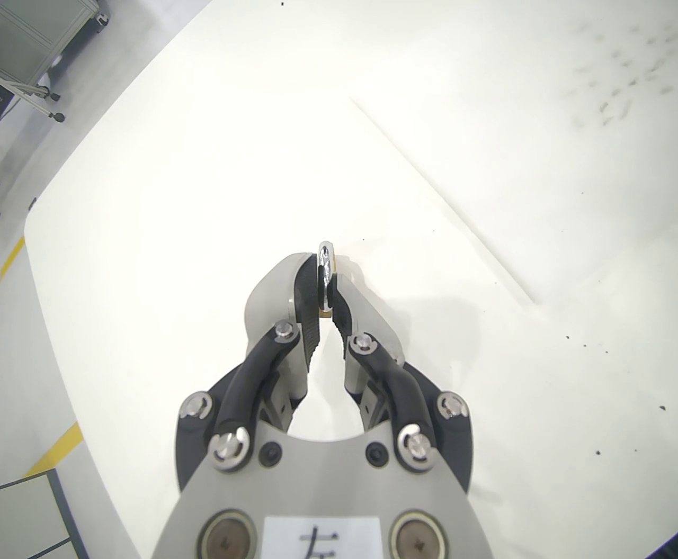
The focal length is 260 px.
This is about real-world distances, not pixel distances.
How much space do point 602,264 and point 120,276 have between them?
1.235 feet

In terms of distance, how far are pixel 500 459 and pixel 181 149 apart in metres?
0.35

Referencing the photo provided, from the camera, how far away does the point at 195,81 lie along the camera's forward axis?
0.24m

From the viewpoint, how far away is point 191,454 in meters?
0.06

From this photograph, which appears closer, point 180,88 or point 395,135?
point 395,135

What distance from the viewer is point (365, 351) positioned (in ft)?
0.26

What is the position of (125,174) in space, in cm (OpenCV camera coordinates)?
(-21.4, -11.0, 25.3)

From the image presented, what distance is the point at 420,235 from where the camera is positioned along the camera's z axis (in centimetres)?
16.7

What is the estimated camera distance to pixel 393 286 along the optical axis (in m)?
0.17

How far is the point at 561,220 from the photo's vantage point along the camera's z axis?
14.5cm

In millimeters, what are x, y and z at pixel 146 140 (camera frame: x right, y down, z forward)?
(-190, -145, 251)

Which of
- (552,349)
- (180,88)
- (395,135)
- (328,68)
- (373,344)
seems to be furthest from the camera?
(180,88)

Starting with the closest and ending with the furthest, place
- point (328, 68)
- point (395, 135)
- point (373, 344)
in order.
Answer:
1. point (373, 344)
2. point (395, 135)
3. point (328, 68)

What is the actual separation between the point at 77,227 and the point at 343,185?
0.992ft

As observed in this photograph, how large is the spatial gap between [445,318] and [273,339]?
12.2cm

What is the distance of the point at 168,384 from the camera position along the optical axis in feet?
0.68

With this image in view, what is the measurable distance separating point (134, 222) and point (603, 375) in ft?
1.25

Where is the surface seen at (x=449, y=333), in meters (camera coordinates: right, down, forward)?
(0.075, 0.033, 0.156)

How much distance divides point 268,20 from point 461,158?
23.2 cm

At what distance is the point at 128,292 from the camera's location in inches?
9.11

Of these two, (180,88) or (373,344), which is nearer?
(373,344)

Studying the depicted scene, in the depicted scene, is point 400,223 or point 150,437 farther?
point 150,437

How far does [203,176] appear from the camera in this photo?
0.22m
